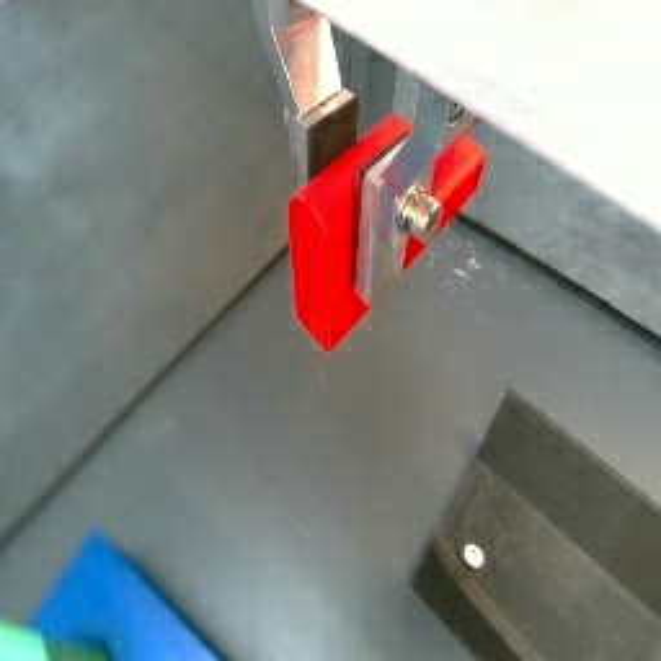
**Compute the depth of the spot at <143, 388> in camera coordinates. (Unit: inches)**
12.0in

**Camera-to-spot at <347, 249> range in inches?**
5.4in

**Measure the spot at <515, 151> to the spot at <182, 329>, straight line. (Unit: inches)**
11.8in

**Which is farther away in this picture, the spot at <429, 561> or the spot at <507, 344>?**
The spot at <507, 344>

**Is the gap between the camera and the spot at <515, 151> smaller than 9in? Write 1 for yes and 0 for no.**
0

